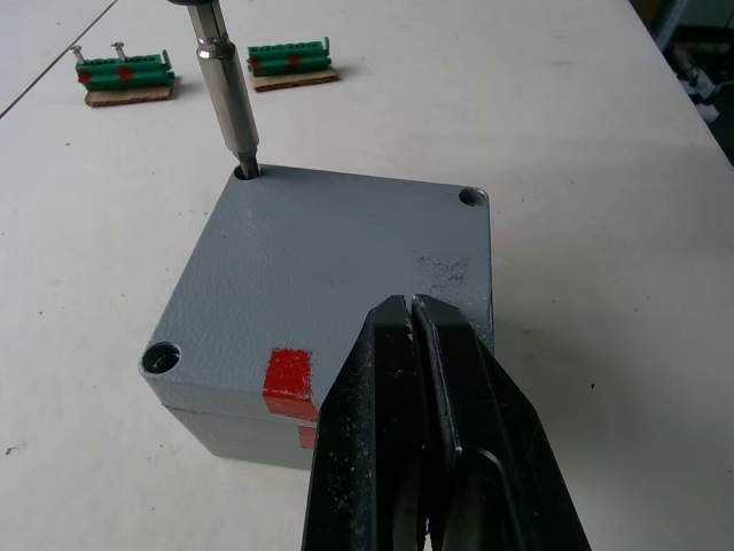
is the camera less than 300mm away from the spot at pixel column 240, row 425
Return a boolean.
true
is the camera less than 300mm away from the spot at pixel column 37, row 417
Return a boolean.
true
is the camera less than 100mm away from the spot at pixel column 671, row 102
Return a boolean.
false
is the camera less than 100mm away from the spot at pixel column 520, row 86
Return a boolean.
false
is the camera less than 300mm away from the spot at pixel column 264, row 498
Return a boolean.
true
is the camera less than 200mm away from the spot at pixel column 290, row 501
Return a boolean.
true
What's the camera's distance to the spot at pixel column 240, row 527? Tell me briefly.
129mm or so.
